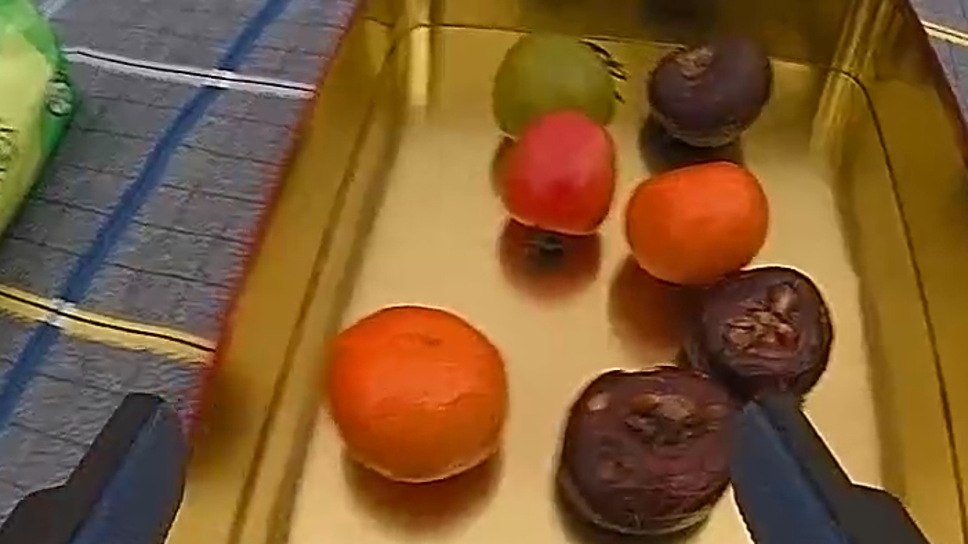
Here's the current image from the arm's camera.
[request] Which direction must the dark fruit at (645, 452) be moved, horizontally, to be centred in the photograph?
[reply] left
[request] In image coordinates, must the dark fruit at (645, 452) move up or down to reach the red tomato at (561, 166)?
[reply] up
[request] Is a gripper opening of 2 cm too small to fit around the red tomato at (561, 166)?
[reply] yes
